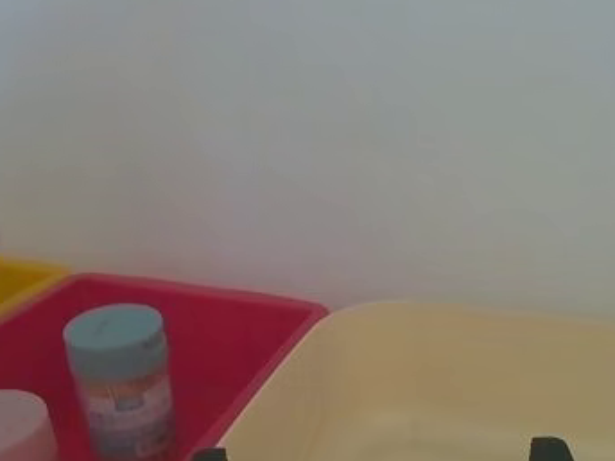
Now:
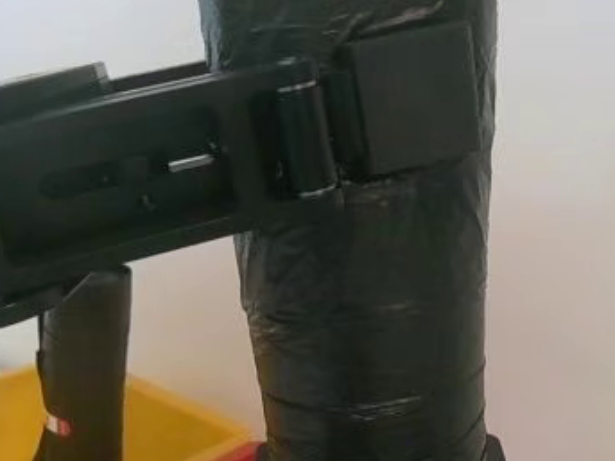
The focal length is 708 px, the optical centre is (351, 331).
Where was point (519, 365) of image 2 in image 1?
[295, 143]
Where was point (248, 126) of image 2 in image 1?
moved
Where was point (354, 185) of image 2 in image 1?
moved
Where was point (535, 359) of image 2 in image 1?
[307, 134]
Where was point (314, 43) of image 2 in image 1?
out of view
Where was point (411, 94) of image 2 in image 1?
out of view
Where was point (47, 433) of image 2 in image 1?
out of view
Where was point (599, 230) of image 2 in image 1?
out of view
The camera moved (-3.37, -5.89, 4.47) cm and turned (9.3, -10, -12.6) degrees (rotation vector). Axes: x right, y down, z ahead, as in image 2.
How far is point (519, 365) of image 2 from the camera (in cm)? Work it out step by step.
In image 1: (295, 143)
Lens distortion: small
Without the rotation = (295, 143) rotated by (-9.3, 10, 12.6) degrees = (447, 267)
Shift in y = 267 - 365 = -98 px
Pixels from centre = 267 - 331 = -64 px
Depth = (focal length · move down - pixels from centre · move ahead) / shift = (708 · (-5.89) - (-64) · 4.47) / (-98) = (-4170.12 - (-286.08)) / (-98) = -3884.04 / (-98) = 39.6 cm
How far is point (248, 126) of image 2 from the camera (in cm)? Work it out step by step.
In image 1: it moved, so can't triangulate
Depth ≈ 10.0 cm
